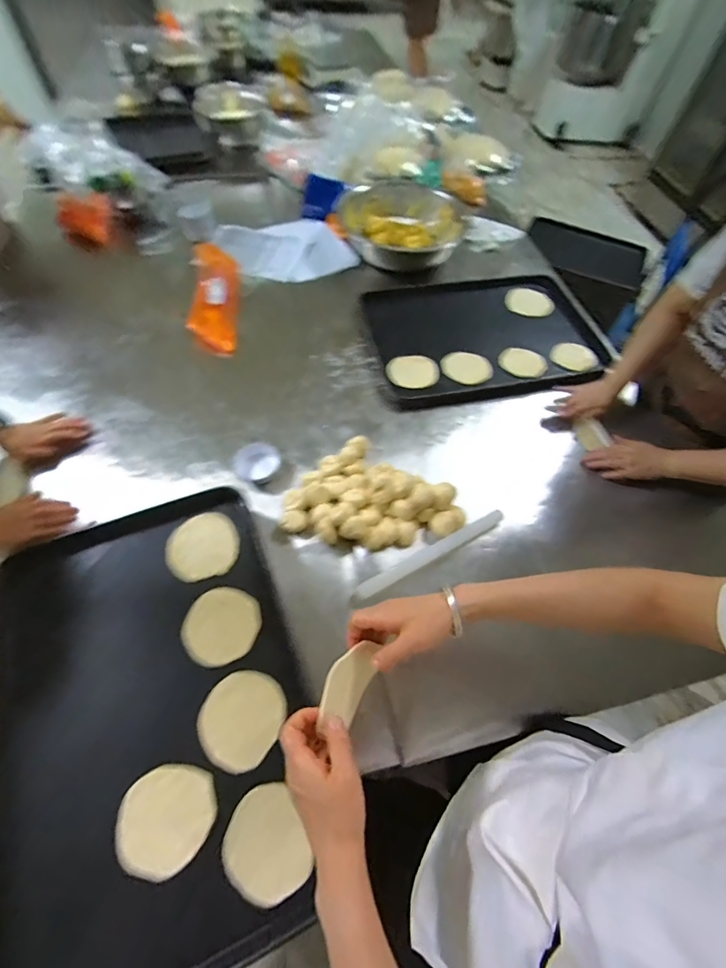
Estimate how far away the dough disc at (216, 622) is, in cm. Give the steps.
Edges: (181, 627), (261, 627)
Physical size ≈ 12.6 cm
Apparent size = 261 − 181 = 80 px
Focal length ≈ 410 px
Depth = focal length × physical size ÷ apparent size = 410 × 12.6 ÷ 80 = 64.6 cm
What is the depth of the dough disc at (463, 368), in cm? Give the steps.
Edges: (440, 364), (493, 373)
Physical size ≈ 13.5 cm
Apparent size = √((493 − 440)² + (373 − 364)²) = 54 px
Depth = focal length × physical size ÷ apparent size = 410 × 13.5 ÷ 54 = 102.5 cm
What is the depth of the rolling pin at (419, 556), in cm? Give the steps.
Edges: (350, 601), (501, 513)
Physical size ≈ 32.2 cm
Apparent size = √((501 − 350)² + (601 − 513)²) = 175 px
Depth = focal length × physical size ÷ apparent size = 410 × 32.2 ÷ 175 = 75.4 cm
